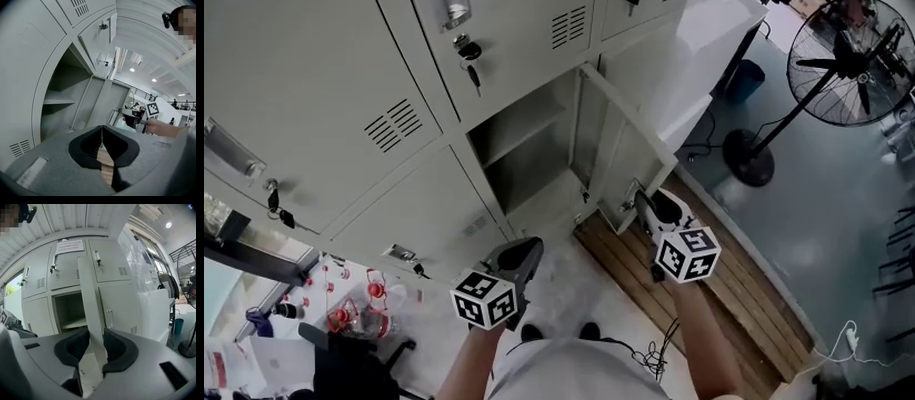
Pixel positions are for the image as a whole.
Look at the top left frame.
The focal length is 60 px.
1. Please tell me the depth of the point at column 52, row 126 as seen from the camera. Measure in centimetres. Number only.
43.6
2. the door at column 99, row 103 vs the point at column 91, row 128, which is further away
door at column 99, row 103
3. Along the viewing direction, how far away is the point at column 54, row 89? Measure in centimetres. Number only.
45.2
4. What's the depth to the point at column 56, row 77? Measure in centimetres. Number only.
45.5
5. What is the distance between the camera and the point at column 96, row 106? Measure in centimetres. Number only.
35.1
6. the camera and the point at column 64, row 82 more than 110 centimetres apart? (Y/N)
N
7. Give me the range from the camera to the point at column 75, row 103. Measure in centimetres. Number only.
40.3
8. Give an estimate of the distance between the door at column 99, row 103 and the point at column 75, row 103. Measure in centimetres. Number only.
18.6
